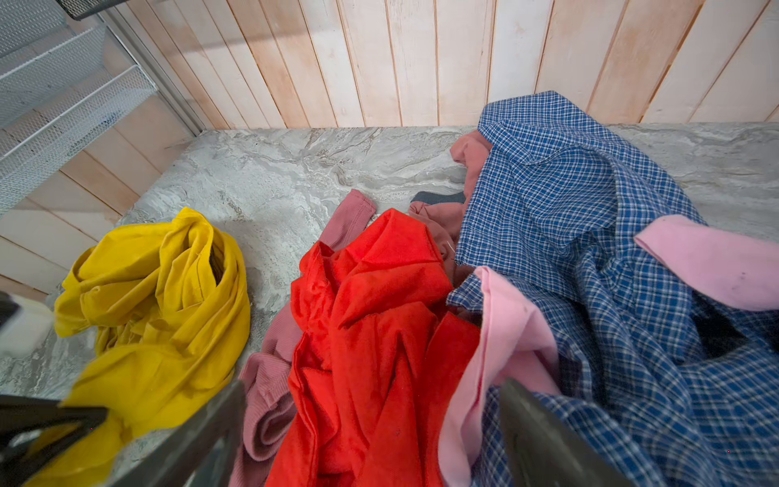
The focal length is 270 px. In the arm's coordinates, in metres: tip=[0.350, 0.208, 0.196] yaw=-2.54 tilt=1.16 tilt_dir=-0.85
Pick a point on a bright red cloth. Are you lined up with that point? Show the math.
Bright red cloth: pixel (379, 316)
Spot straight below the gripper: (405, 423)
Error right in the image ~ -0.011 m
Error up in the image ~ 0.057 m
Image right, in the arm's axes = (cos(yaw), sin(yaw)) = (cos(-2.54), sin(-2.54)) = (-0.824, -0.566)
Image up, in the arm's axes = (-sin(yaw), cos(yaw)) = (0.566, -0.824)
Move = error right * image right + error up * image up = -0.011 * (-0.824, -0.566) + 0.057 * (0.566, -0.824) = (0.041, -0.041) m
Goal = tip + move = (0.350, 0.208) + (0.041, -0.041) = (0.391, 0.167) m
Distance to move = sqrt(0.041**2 + (-0.041)**2) = 0.058 m
Lined up (within 0.02 m)? 0.058 >= 0.02, so no
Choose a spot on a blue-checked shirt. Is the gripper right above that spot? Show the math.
Blue-checked shirt: pixel (590, 210)
Spot straight below the gripper: (405, 423)
Error right in the image ~ 0.160 m
Error up in the image ~ 0.133 m
Image right, in the arm's axes = (cos(yaw), sin(yaw)) = (cos(-2.54), sin(-2.54)) = (-0.824, -0.566)
Image up, in the arm's axes = (-sin(yaw), cos(yaw)) = (0.566, -0.824)
Move = error right * image right + error up * image up = 0.160 * (-0.824, -0.566) + 0.133 * (0.566, -0.824) = (-0.057, -0.200) m
Goal = tip + move = (0.350, 0.208) + (-0.057, -0.200) = (0.293, 0.008) m
Distance to move = sqrt((-0.057)**2 + (-0.200)**2) = 0.208 m
Lined up (within 0.02 m)? 0.208 >= 0.02, so no
